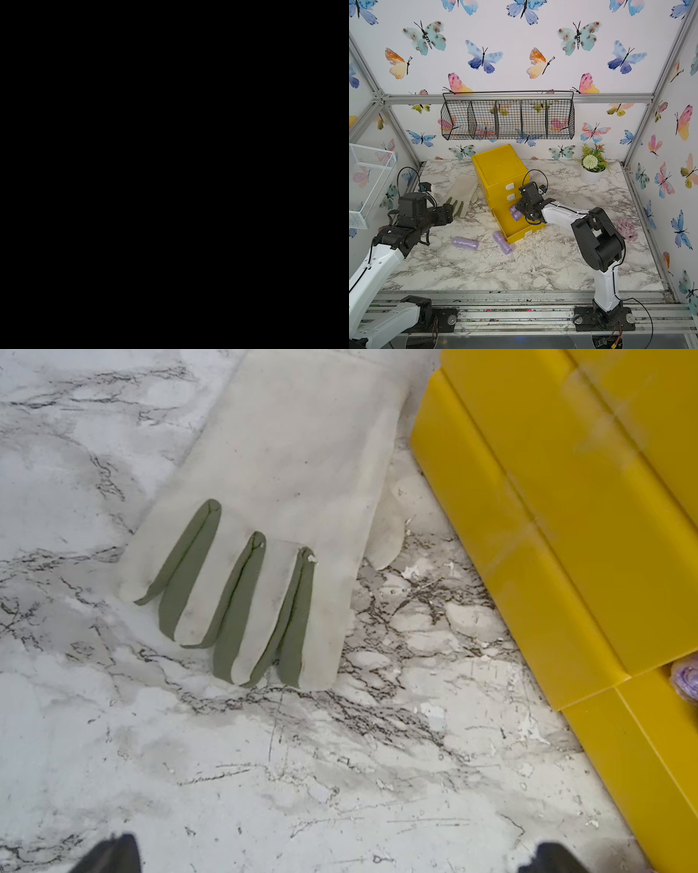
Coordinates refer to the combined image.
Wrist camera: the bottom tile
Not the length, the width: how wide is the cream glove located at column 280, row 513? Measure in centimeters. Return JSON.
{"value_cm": 13.9}
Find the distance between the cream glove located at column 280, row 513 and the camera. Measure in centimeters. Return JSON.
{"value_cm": 34.9}
